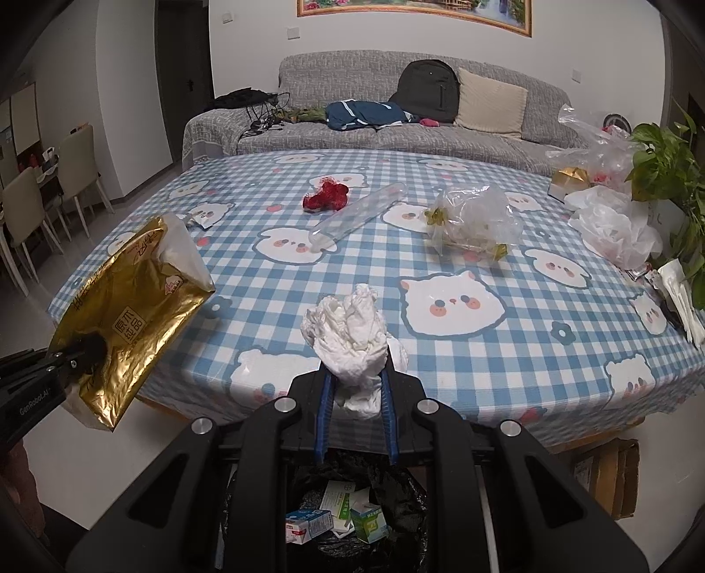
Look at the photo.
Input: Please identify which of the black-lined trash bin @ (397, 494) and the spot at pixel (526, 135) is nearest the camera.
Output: black-lined trash bin @ (397, 494)
